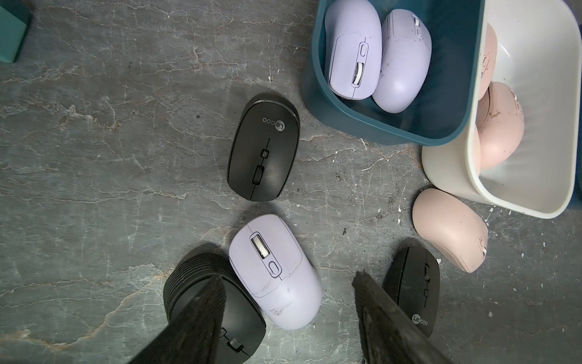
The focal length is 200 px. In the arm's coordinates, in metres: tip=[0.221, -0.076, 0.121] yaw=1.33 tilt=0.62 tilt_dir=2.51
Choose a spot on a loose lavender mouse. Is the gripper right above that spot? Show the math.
Loose lavender mouse: pixel (274, 271)
Where the gripper would land: (264, 246)
Error right in the picture ~ 0.008 m
Error up in the picture ~ -0.019 m
Picture right, in the arm's axes = (cos(yaw), sin(yaw)) = (cos(1.33), sin(1.33)) = (0.238, 0.971)
Picture up, in the arm's axes = (-sin(yaw), cos(yaw)) = (-0.971, 0.238)
Move = error right * picture right + error up * picture up = 0.008 * (0.238, 0.971) + (-0.019) * (-0.971, 0.238) = (0.020, 0.003) m
New position = tip + move = (0.221, -0.076) + (0.020, 0.003) = (0.241, -0.073) m
Distance to move = sqrt(0.020**2 + 0.003**2) = 0.02022 m
Lined up (within 0.02 m)? 0.02022 >= 0.02, so no
